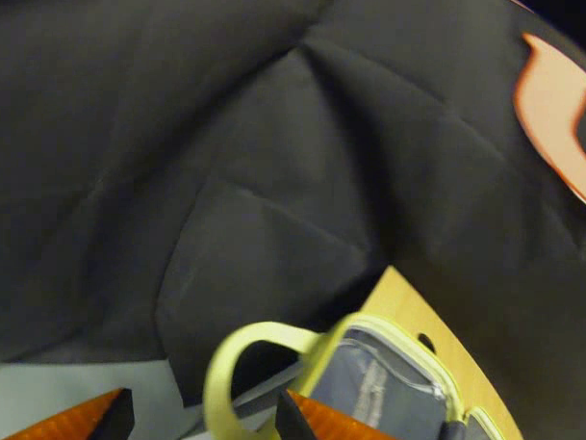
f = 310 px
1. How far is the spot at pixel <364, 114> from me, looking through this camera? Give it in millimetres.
about 429 mm
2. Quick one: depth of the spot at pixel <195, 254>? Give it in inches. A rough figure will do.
about 19 in
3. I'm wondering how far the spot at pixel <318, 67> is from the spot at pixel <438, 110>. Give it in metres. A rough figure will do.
about 0.18 m
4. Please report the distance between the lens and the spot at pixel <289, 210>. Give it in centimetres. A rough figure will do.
about 49 cm
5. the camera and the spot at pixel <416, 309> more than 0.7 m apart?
no
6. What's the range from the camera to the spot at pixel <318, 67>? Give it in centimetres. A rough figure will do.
about 41 cm
